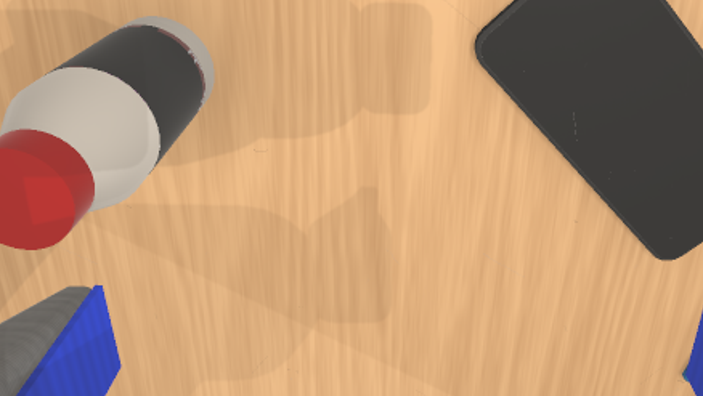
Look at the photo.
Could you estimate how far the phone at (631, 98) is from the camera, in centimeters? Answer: 27.5
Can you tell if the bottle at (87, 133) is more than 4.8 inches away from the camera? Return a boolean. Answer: true
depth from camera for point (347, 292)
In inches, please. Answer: 13.3
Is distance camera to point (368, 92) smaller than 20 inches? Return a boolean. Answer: true
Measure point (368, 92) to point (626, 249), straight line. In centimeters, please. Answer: 14.3
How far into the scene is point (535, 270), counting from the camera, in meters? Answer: 0.325
